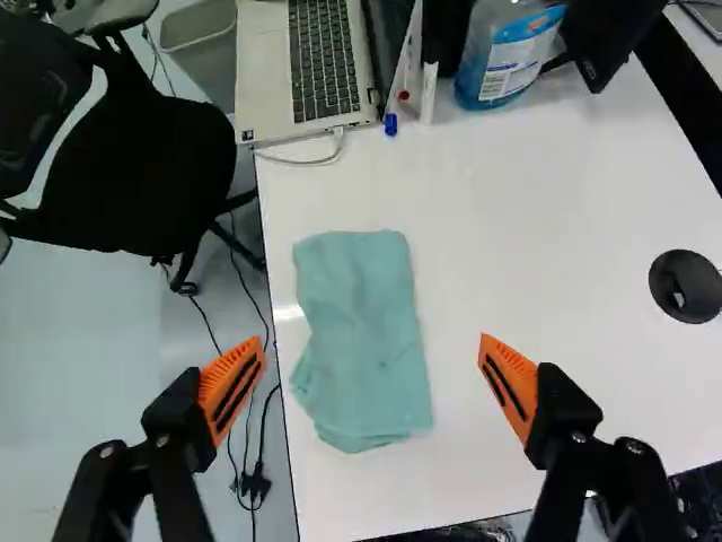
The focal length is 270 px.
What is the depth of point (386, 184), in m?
0.375
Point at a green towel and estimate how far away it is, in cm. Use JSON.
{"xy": [363, 349], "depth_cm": 28.7}
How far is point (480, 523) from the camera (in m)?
0.277
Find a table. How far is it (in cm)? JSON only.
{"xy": [542, 203], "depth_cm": 34.4}
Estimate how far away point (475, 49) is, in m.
0.314
